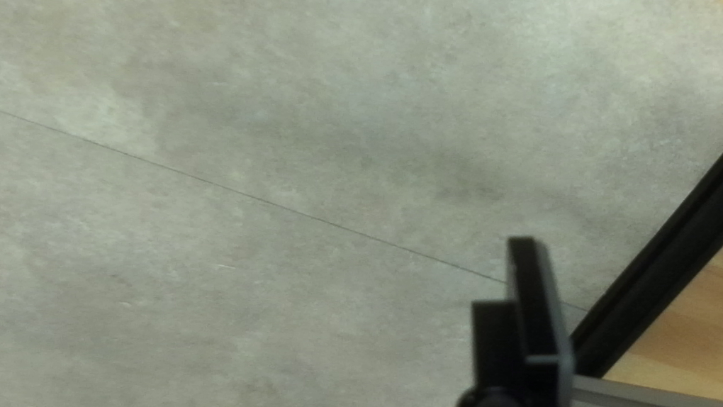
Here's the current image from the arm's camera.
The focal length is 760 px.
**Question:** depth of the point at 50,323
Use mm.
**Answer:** 400 millimeters

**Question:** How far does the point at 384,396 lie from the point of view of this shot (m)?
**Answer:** 0.429 meters

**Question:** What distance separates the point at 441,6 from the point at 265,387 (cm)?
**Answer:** 23.4 centimeters

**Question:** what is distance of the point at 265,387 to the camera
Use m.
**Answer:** 0.426 meters

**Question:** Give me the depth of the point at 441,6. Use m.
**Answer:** 0.295 meters

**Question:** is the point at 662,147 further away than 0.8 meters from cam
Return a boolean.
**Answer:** false

